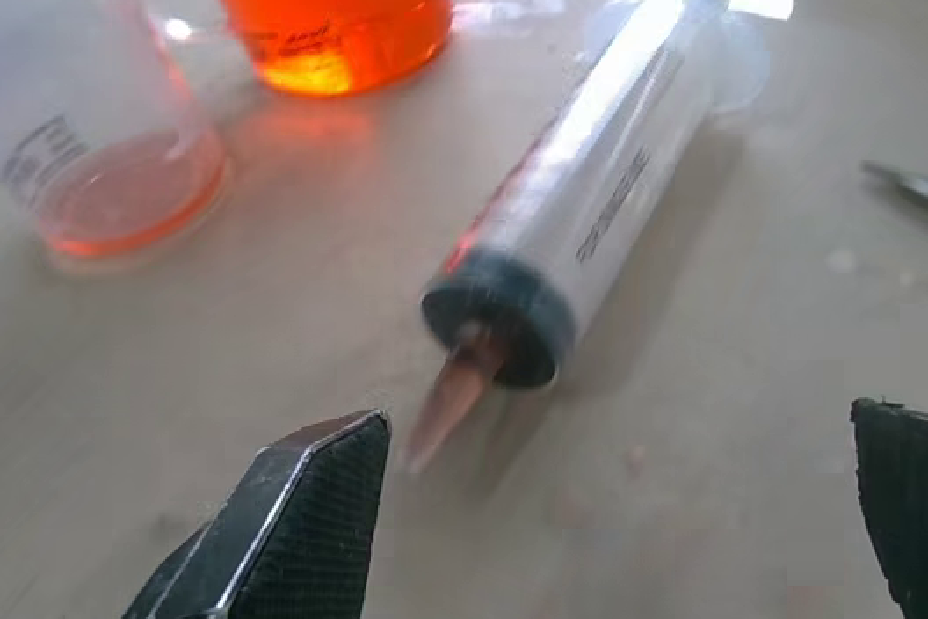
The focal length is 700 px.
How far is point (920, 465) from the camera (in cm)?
8.5
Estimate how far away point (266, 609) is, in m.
0.065
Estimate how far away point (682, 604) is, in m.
0.134
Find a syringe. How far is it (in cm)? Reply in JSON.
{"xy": [524, 282], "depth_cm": 14.9}
